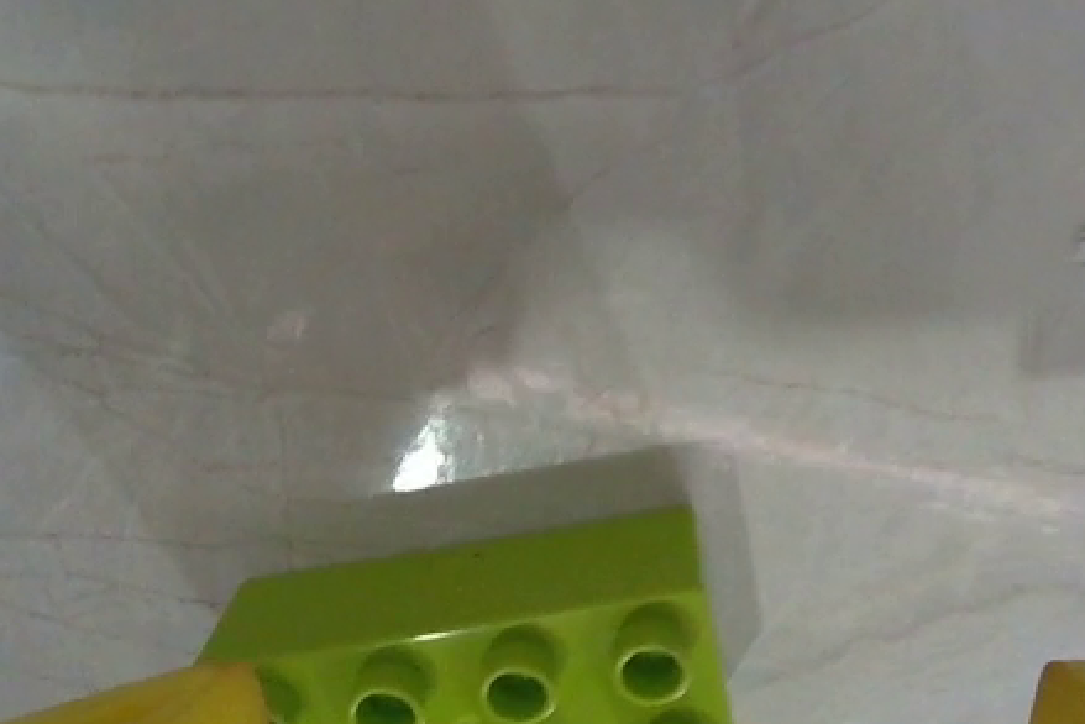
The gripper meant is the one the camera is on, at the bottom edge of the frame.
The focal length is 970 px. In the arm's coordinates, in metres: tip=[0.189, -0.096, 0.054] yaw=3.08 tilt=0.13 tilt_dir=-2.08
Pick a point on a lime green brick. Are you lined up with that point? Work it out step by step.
Lime green brick: at (480, 690)
Spot straight below the gripper: (633, 577)
Error right in the picture ≈ -0.018 m
Error up in the picture ≈ -0.012 m
Picture right, in the arm's axes = (cos(yaw), sin(yaw)) = (cos(3.08), sin(3.08)) = (-0.998, 0.062)
Picture up, in the arm's axes = (-sin(yaw), cos(yaw)) = (-0.062, -0.998)
Move = error right × picture right + error up × picture up = -0.018 × (-0.998, 0.062) + (-0.012) × (-0.062, -0.998) = (0.019, 0.011) m
New position = tip + move = (0.189, -0.096) + (0.019, 0.011) = (0.208, -0.085) m
Distance to move = √(0.019² + 0.011²) = 0.022 m
Lined up (within 0.02 m)? 0.022 ≥ 0.02, so no
